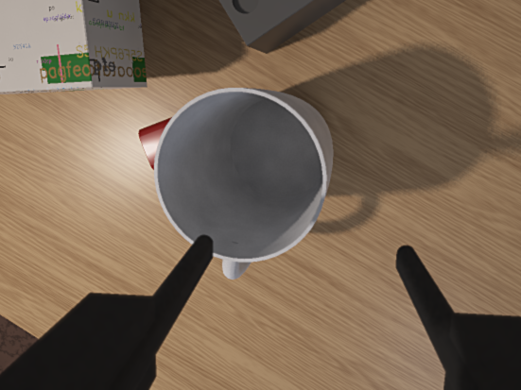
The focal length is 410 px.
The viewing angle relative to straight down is 20°.
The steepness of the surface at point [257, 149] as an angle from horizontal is 0°.
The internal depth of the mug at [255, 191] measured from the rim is 4.4 inches.
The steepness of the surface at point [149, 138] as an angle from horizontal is 1°.
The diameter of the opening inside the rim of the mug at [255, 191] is 3.4 inches.
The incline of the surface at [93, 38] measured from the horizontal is 79°.
